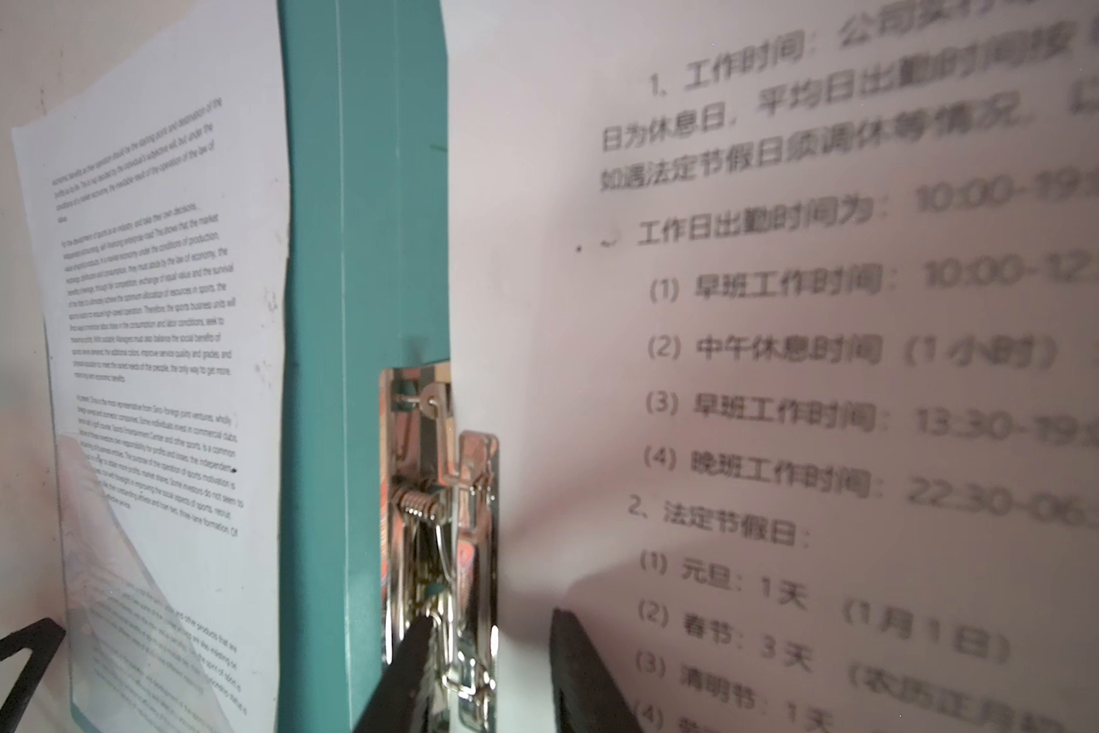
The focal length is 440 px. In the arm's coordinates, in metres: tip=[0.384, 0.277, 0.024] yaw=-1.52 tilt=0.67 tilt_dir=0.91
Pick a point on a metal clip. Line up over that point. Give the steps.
Metal clip: at (448, 540)
Going straight down, the gripper lands at: (496, 624)
Error right in the picture ≈ -0.014 m
Error up in the picture ≈ 0.016 m
Picture right, in the arm's axes = (cos(yaw), sin(yaw)) = (cos(-1.52), sin(-1.52)) = (0.051, -0.999)
Picture up, in the arm's axes = (-sin(yaw), cos(yaw)) = (0.999, 0.051)
Move = error right × picture right + error up × picture up = -0.014 × (0.051, -0.999) + 0.016 × (0.999, 0.051) = (0.015, 0.015) m
Target = tip + move = (0.384, 0.277) + (0.015, 0.015) = (0.399, 0.292) m
Length of the move = √(0.015² + 0.015²) = 0.021 m
Lined up to begin with (within 0.02 m)? 0.021 ≥ 0.02, so no
